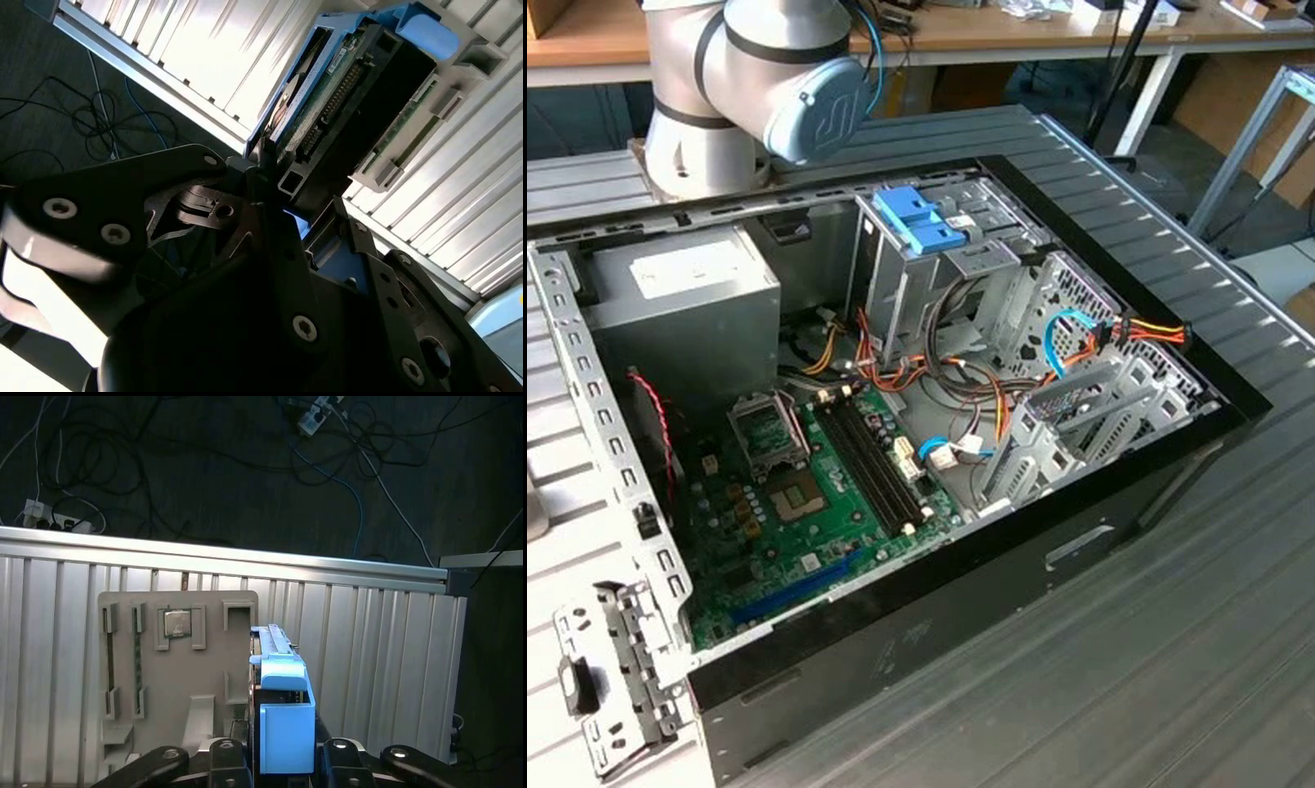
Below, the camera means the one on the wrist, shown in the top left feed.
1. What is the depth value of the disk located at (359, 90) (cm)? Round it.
12
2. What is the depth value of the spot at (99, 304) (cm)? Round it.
7
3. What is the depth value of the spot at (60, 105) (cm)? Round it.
128
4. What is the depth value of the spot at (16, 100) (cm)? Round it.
128
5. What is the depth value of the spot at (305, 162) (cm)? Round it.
13
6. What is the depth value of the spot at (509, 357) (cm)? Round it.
53
